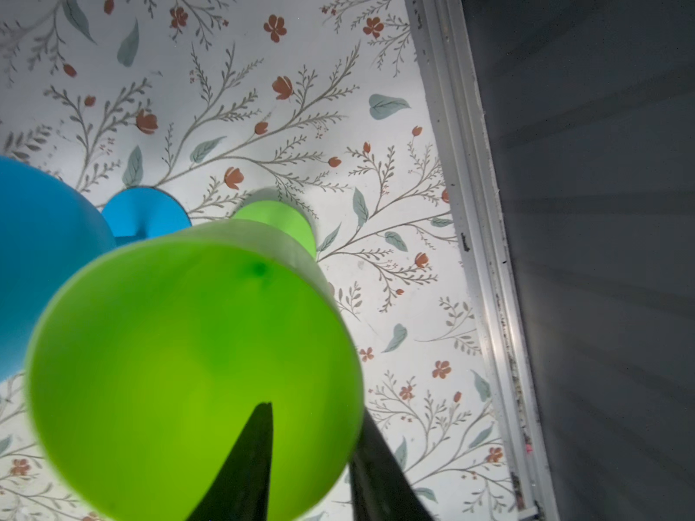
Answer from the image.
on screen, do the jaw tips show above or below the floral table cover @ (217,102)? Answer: In the image, the jaw tips are below the floral table cover @ (217,102).
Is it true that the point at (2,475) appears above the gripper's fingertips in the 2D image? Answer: No.
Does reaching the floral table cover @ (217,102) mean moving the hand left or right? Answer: Left, that's it.
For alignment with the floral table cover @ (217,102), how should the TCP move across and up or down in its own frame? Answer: Move 6.8 cm to the left and 8.4 cm up.
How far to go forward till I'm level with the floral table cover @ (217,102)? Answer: The floral table cover @ (217,102): 18.6 cm.
